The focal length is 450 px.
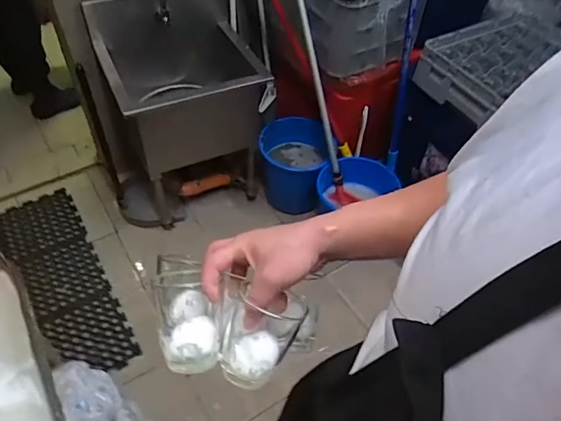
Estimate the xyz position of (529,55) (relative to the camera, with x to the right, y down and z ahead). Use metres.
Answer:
(0.804, -0.501, 1.470)

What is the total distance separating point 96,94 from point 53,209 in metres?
0.594

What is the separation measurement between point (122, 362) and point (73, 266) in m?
0.455

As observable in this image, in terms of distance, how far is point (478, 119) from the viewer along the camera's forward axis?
137.9 centimetres

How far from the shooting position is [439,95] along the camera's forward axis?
1454mm

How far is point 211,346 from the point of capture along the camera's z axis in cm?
48.0

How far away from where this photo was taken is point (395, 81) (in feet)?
5.477

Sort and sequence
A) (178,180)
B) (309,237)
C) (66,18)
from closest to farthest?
(309,237)
(66,18)
(178,180)

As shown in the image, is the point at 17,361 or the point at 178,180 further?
the point at 178,180

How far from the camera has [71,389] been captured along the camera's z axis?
77.8 centimetres

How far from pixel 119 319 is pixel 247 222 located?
0.663m

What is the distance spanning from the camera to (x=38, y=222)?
187.3 cm

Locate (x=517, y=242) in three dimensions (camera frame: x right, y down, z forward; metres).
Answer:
(0.114, 0.015, 0.219)

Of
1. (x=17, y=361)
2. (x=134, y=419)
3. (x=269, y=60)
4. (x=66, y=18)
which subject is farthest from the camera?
(x=269, y=60)

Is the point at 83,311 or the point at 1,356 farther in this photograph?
the point at 83,311

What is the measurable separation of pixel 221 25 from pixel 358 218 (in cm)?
138.5

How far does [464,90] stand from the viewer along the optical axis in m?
1.366

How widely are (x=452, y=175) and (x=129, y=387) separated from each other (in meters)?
1.420

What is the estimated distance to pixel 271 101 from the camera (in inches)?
79.98

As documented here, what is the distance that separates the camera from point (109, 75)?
4.793 feet

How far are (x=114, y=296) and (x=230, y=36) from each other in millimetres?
1023

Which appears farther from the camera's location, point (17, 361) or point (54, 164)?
point (54, 164)

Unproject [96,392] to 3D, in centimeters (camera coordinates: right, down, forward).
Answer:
(-33.6, 33.0, 81.8)
